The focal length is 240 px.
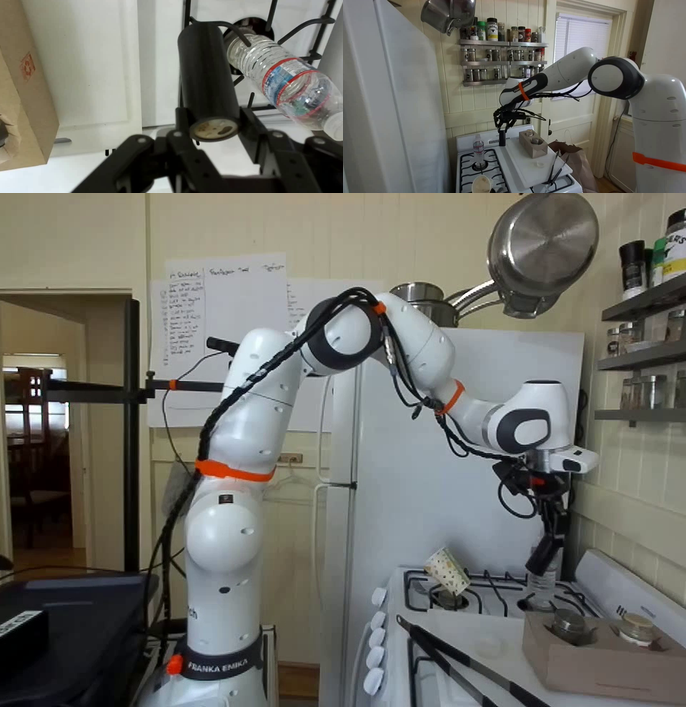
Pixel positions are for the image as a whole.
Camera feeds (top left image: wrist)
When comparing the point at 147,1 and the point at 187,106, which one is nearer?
the point at 187,106

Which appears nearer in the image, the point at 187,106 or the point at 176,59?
the point at 187,106

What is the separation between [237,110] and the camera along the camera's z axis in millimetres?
159

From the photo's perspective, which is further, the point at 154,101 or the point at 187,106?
the point at 154,101

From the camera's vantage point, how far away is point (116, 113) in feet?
1.145

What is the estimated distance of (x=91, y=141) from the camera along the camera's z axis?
14.53 inches

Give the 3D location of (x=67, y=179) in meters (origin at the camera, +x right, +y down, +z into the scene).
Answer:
(-0.163, 0.131, 0.370)

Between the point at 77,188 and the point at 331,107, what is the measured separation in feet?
0.844

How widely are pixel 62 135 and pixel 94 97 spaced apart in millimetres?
82

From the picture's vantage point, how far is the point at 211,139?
0.171m

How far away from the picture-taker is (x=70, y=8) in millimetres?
260

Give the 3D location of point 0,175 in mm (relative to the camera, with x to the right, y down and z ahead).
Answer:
(-269, 124, 369)

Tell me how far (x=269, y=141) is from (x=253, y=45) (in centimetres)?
25.8

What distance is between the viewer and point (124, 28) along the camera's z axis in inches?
11.14

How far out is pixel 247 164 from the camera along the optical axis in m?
0.416

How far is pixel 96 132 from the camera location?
360mm

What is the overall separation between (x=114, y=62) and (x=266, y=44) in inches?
8.43

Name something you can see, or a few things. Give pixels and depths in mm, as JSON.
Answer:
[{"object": "bottle", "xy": [207, 68], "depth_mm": 167}]
